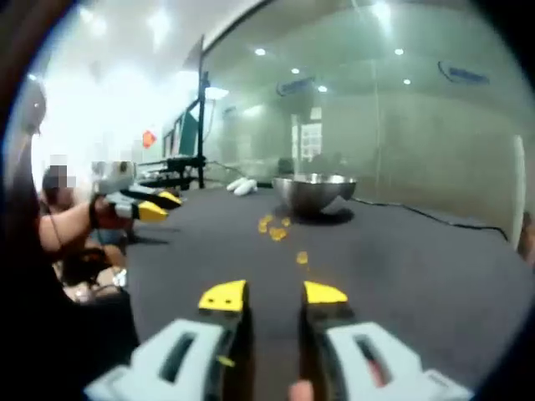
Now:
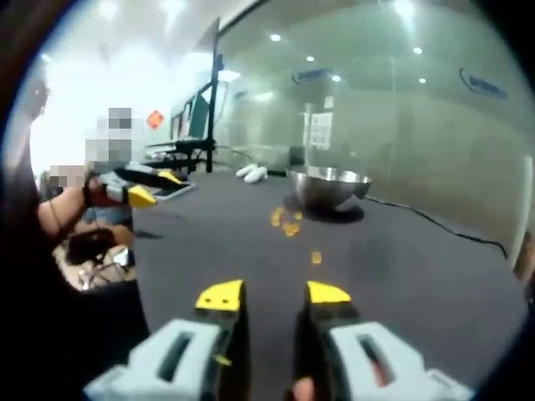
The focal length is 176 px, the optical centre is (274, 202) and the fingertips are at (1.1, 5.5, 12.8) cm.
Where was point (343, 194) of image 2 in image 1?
[328, 196]
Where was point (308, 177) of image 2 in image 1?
[293, 182]
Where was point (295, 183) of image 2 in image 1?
[281, 189]
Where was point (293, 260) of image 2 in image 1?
[284, 263]
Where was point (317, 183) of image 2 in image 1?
[302, 187]
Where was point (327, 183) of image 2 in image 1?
[312, 186]
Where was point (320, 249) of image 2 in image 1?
[307, 250]
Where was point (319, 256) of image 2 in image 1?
[305, 256]
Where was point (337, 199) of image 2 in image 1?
[323, 201]
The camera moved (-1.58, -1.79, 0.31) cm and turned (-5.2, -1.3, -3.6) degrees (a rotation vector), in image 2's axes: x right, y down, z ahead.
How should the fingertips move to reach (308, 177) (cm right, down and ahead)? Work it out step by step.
Match in image 1: (293, 182)
Lens distortion: small
Without the rotation = (293, 182) rotated by (5.2, 1.3, 3.6) degrees = (299, 167)
Shift in y = 167 - 177 = -10 px
Pixels from centre = 167 - 202 = -35 px
Depth = (focal length · move down - pixels from centre · move ahead) / shift = (176 · (-1.79) - (-35) · 0.31) / (-10) = (-315.04 - (-10.85)) / (-10) = -304.19 / (-10) = 30.4 cm
Right of the camera = (x - centre x) · depth / focal length = (308 - 274) · 30.4 / 176 = 5.9 cm
Down from the camera = (y - centre y) · depth / focal length = (177 - 202) · 30.4 / 176 = -4.3 cm
From the fingertips = (right, down, depth) - fingertips = (5.9, -4.3, 30.4) - (1.1, 5.5, 12.8) = (4.8, -9.8, 17.6) cm
Between the fingers? no
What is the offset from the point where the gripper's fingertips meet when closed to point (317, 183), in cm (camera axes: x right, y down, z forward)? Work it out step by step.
Match in image 1: (302, 187)
Lens distortion: small
Without the rotation = (302, 187) rotated by (5.2, 1.3, 3.6) degrees = (308, 173)
Shift in y = 173 - 183 = -10 px
Pixels from centre = 173 - 202 = -29 px
Depth = (focal length · move down - pixels from centre · move ahead) / shift = (176 · (-1.79) - (-29) · 0.31) / (-10) = (-315.04 - (-8.99)) / (-10) = -306.05 / (-10) = 30.6 cm
Right of the camera = (x - centre x) · depth / focal length = (317 - 274) · 30.6 / 176 = 7.5 cm
Down from the camera = (y - centre y) · depth / focal length = (183 - 202) · 30.6 / 176 = -3.3 cm
From the fingertips = (right, down, depth) - fingertips = (7.5, -3.3, 30.6) - (1.1, 5.5, 12.8) = (6.4, -8.8, 17.8) cm
Between the fingers? no
